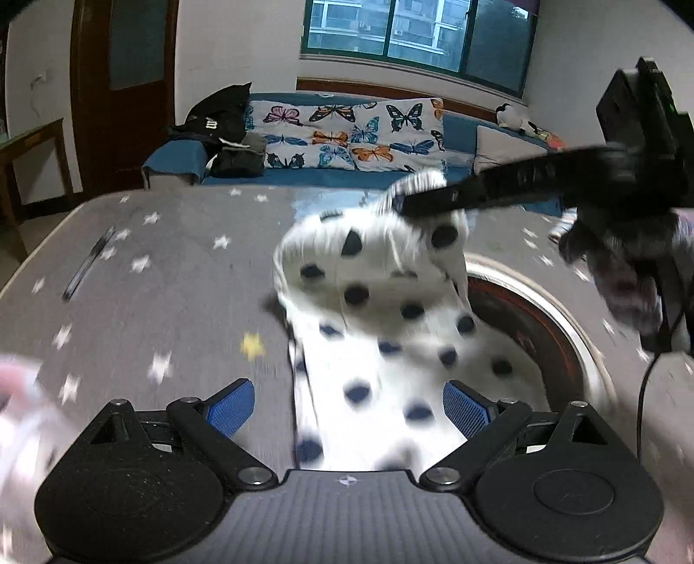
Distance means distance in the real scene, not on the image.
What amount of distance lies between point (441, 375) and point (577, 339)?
8.34 inches

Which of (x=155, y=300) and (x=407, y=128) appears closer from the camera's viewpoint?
(x=155, y=300)

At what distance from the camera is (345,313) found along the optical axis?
268 mm

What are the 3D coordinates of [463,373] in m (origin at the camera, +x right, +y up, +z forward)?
(0.092, -0.056, 0.244)

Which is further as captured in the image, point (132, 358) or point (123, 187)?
point (123, 187)

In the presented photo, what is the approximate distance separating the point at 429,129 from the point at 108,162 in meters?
2.371

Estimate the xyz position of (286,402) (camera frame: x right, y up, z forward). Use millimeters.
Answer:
(-45, -70, 217)

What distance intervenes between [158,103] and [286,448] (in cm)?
244.4

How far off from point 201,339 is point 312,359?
97 mm

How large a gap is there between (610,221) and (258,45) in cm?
213.6

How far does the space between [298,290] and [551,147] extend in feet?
8.454

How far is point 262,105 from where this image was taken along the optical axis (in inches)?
60.84

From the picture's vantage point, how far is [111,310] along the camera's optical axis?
25.3 cm

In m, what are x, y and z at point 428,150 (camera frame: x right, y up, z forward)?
(0.481, 0.934, 1.758)

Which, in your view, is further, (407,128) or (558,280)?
(407,128)

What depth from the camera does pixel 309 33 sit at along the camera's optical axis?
1930 millimetres

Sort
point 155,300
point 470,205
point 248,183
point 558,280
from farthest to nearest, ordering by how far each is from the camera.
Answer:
point 248,183
point 558,280
point 155,300
point 470,205

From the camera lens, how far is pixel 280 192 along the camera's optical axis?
0.486 metres

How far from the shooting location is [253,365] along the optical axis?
0.237m

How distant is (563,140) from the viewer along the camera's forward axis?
1.982 m

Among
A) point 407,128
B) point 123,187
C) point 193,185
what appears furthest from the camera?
point 123,187

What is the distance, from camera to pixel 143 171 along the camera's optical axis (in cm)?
104.2

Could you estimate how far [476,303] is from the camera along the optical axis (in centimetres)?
33.7
